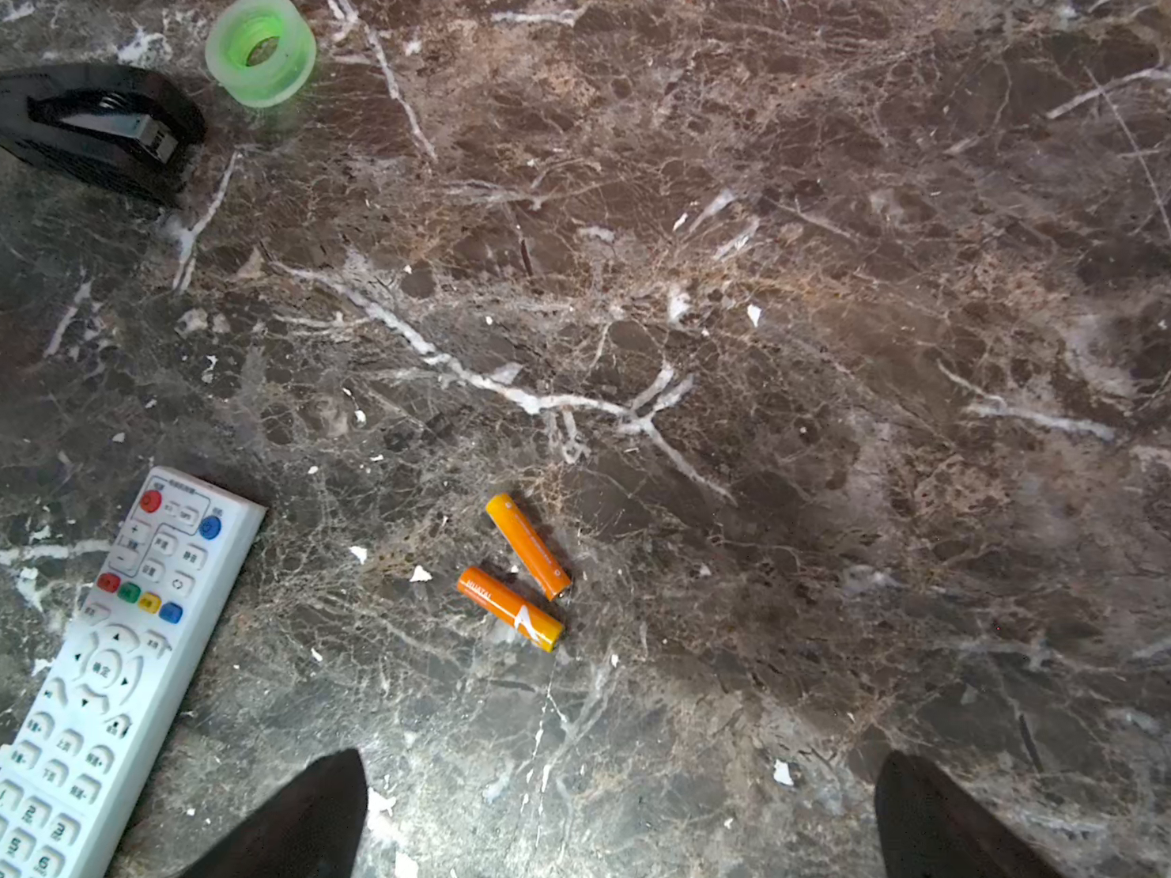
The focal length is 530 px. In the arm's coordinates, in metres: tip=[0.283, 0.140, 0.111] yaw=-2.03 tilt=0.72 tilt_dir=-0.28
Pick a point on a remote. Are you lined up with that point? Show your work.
Remote: pixel (45, 832)
Going straight down, the gripper lands at: (653, 700)
Offset right in the image ≈ -0.221 m
Offset up in the image ≈ -0.043 m
Image right, in the arm's axes = (cos(yaw), sin(yaw)) = (cos(-2.03), sin(-2.03)) = (-0.443, -0.896)
Image up, in the arm's axes = (-sin(yaw), cos(yaw)) = (0.896, -0.443)
Move = offset right × image right + offset up × image up = -0.221 × (-0.443, -0.896) + (-0.043) × (0.896, -0.443) = (0.059, 0.217) m
Goal = tip + move = (0.283, 0.140) + (0.059, 0.217) = (0.342, 0.357) m
Length of the move = √(0.059² + 0.217²) = 0.225 m
Lined up (within 0.02 m)? 0.225 ≥ 0.02, so no
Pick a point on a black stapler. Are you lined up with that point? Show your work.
Black stapler: pixel (103, 123)
Going straight down, the gripper lands at: (653, 700)
Offset right in the image ≈ -0.250 m
Offset up in the image ≈ 0.238 m
Image right, in the arm's axes = (cos(yaw), sin(yaw)) = (cos(-2.03), sin(-2.03)) = (-0.443, -0.896)
Image up, in the arm's axes = (-sin(yaw), cos(yaw)) = (0.896, -0.443)
Move = offset right × image right + offset up × image up = -0.250 × (-0.443, -0.896) + 0.238 × (0.896, -0.443) = (0.324, 0.119) m
Goal = tip + move = (0.283, 0.140) + (0.324, 0.119) = (0.607, 0.259) m
Length of the move = √(0.324² + 0.119²) = 0.345 m
Lined up (within 0.02 m)? 0.345 ≥ 0.02, so no
